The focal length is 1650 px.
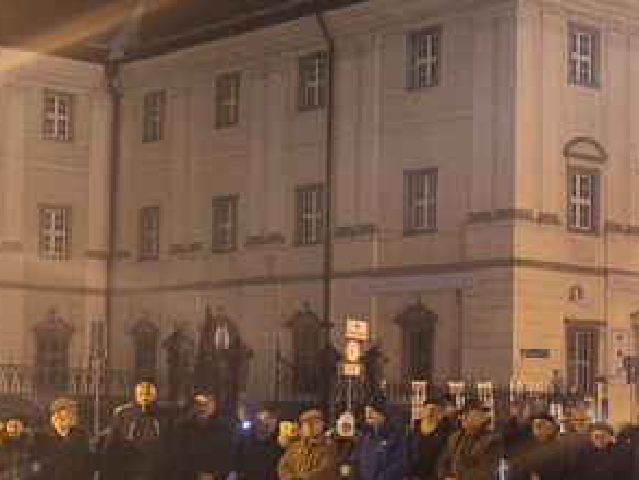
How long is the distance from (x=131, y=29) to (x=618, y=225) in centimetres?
1889

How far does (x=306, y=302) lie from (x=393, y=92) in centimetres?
607

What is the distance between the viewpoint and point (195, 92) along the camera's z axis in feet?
160

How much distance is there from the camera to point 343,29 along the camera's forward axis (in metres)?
43.7

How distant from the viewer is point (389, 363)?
4105 cm

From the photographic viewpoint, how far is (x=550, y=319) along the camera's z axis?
39.1 metres

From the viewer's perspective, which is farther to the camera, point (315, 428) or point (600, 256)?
point (600, 256)

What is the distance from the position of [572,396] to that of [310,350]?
9415mm

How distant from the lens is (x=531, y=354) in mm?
38498

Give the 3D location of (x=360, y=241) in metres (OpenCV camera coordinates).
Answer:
(1.07, 0.03, 42.63)

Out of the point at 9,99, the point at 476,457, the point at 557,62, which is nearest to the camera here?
the point at 476,457

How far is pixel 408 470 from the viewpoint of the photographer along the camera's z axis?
52.4 ft

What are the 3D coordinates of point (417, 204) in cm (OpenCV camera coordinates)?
(247, -90, 4156)

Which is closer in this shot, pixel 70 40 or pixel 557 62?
pixel 557 62

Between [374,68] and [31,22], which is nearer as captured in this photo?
[374,68]

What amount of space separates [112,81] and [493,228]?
1695 centimetres

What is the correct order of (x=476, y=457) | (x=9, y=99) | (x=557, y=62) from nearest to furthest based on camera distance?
(x=476, y=457) < (x=557, y=62) < (x=9, y=99)

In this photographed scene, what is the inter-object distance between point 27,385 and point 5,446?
62.7ft

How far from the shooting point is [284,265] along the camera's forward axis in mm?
44764

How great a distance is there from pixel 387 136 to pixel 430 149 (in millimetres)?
1637

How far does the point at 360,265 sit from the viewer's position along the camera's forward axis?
42488 mm

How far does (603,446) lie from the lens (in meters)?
16.8

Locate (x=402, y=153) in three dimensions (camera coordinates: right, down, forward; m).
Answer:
(2.11, -2.19, 41.99)
